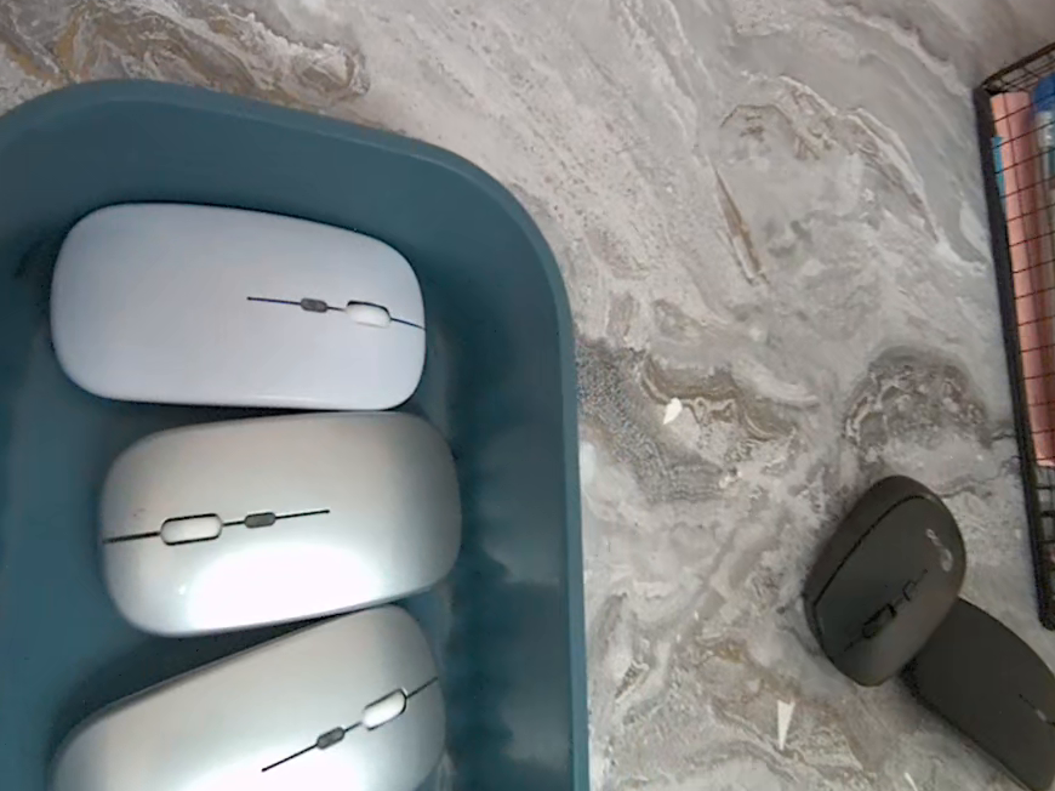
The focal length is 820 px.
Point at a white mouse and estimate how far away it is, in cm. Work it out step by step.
Position in the image: (206, 306)
Edge pixels: (51, 299), (423, 314)
Apparent size = sqrt((423 - 51)^2 + (314 - 299)^2) = 372 px
Physical size: about 10.9 cm
Distance from the camera = focal length * physical size / apparent size = 820 * 10.9 / 372 = 24.0 cm
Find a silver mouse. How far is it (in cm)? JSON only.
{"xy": [271, 751], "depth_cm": 22.6}
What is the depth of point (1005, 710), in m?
0.383
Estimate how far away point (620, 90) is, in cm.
36.0
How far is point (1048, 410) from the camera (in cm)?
45.3
